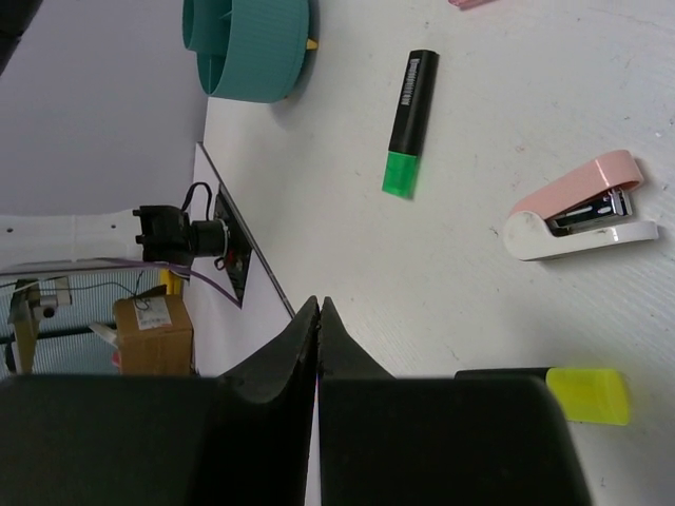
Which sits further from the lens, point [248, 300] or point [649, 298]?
point [248, 300]
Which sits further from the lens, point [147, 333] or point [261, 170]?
point [147, 333]
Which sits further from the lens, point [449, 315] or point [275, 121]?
point [275, 121]
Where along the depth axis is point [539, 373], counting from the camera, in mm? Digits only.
225
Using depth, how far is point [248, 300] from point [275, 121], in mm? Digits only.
285
